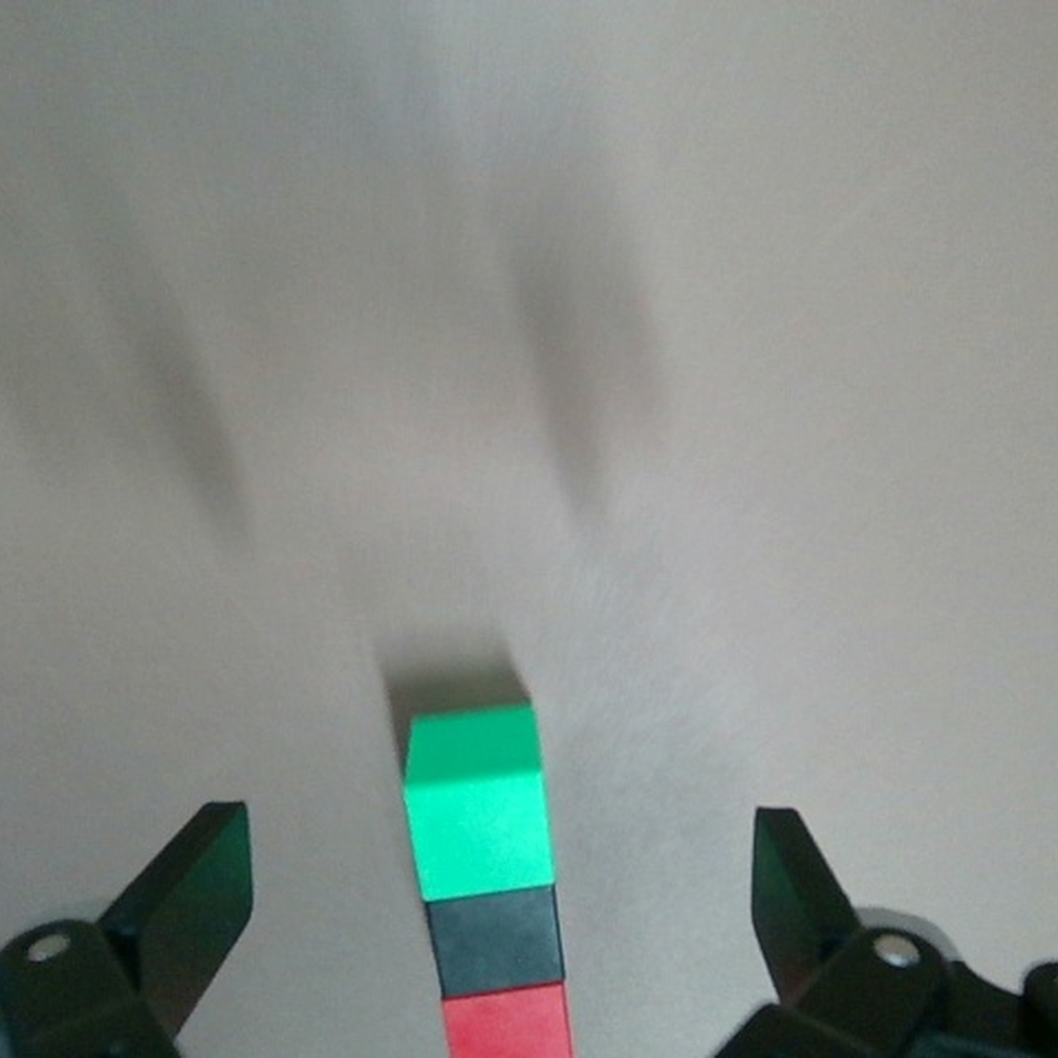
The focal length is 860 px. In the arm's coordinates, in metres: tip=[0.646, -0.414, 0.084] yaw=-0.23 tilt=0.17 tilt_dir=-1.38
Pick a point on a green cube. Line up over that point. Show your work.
Green cube: at (474, 792)
Where the gripper would land: (502, 775)
Error right in the picture ~ -0.007 m
Error up in the picture ~ -0.003 m
Picture right, in the arm's axes = (cos(yaw), sin(yaw)) = (cos(-0.23), sin(-0.23)) = (0.974, -0.228)
Picture up, in the arm's axes = (-sin(yaw), cos(yaw)) = (0.228, 0.974)
Move = error right * picture right + error up * picture up = -0.007 * (0.974, -0.228) + (-0.003) * (0.228, 0.974) = (-0.008, -0.001) m
Goal = tip + move = (0.646, -0.414) + (-0.008, -0.001) = (0.638, -0.415) m
Length of the move = sqrt((-0.008)**2 + (-0.001)**2) = 0.008 m
Lined up to begin with (within 0.02 m)? 0.008 < 0.02, so yes
